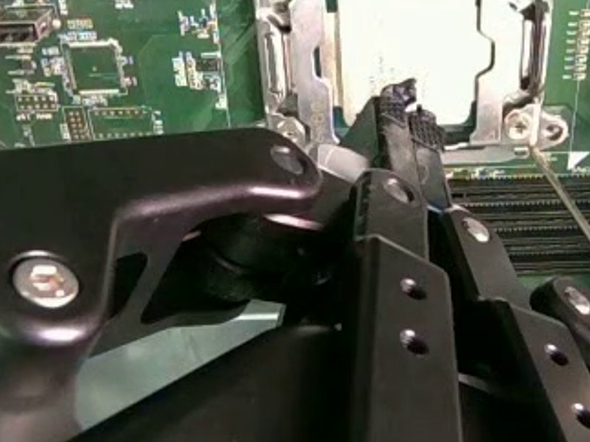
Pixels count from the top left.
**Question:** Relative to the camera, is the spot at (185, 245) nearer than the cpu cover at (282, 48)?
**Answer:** yep

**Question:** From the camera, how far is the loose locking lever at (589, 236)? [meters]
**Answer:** ~0.230m

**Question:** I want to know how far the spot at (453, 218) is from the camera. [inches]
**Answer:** ~5.1in

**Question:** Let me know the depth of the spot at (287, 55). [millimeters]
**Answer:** ~207mm

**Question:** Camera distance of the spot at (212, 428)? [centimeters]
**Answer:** ~7.5cm

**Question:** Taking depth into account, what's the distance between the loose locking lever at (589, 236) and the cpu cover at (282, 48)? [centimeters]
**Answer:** ~11.6cm

